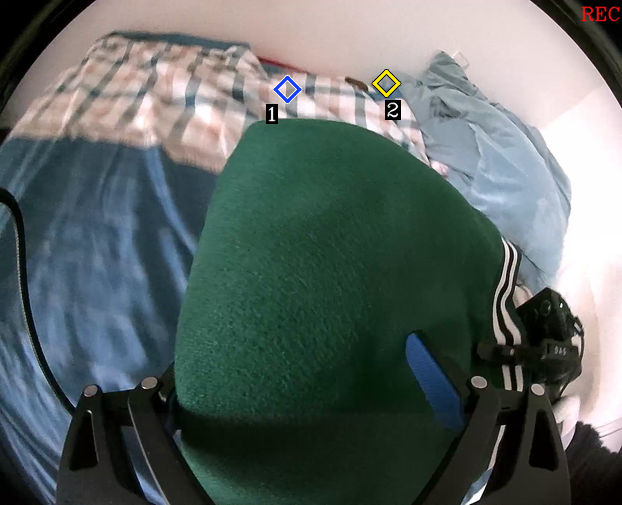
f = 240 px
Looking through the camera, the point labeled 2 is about 58.9 cm away.
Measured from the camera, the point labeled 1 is 44.7 cm away.
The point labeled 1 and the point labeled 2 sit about 37.8 cm from each other.
